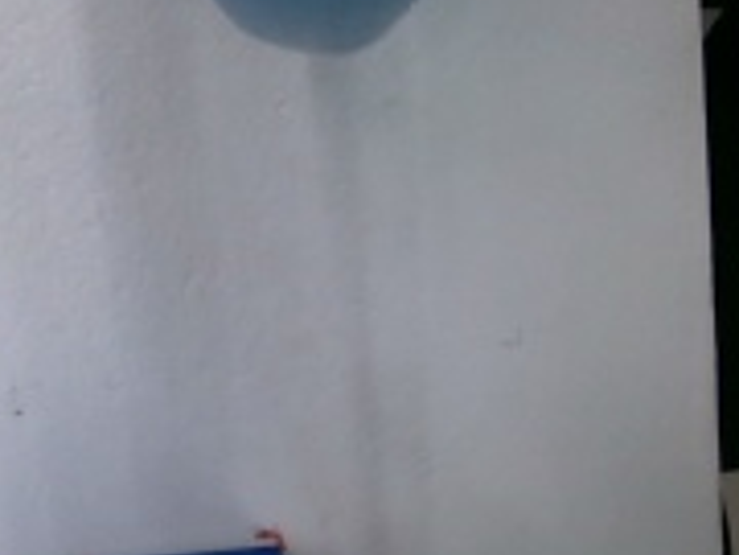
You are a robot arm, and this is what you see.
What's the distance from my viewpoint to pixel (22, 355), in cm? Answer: 27.5
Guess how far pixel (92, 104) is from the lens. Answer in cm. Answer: 26.2
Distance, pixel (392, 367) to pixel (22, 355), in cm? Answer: 11.8
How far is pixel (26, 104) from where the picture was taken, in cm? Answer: 26.1
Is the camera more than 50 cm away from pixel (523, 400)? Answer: Nope.
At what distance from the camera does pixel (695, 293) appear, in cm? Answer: 27.7
